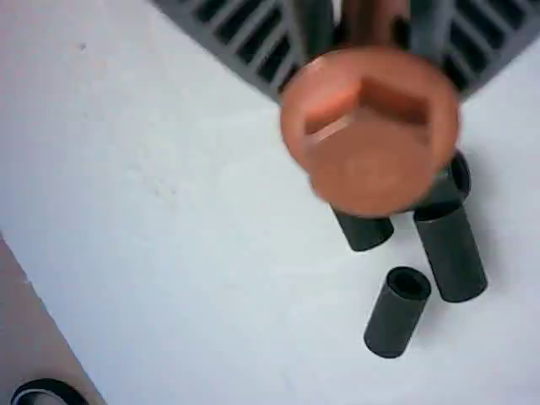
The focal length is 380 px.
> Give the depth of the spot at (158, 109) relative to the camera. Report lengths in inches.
9.1 in.
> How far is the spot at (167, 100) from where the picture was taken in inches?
9.1 in.
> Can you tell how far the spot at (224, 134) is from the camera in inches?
9.2 in.
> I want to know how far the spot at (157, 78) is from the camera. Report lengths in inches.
9.0 in.
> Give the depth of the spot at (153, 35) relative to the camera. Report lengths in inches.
8.9 in.
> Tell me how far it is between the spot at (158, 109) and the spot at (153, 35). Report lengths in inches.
1.7 in.
